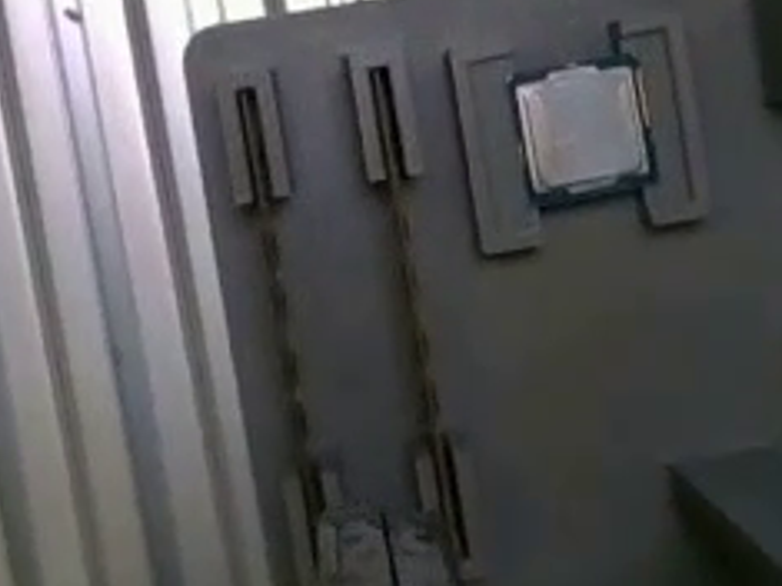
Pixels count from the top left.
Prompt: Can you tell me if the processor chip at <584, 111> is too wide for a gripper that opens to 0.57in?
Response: yes

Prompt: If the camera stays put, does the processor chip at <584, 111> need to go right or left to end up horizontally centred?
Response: left

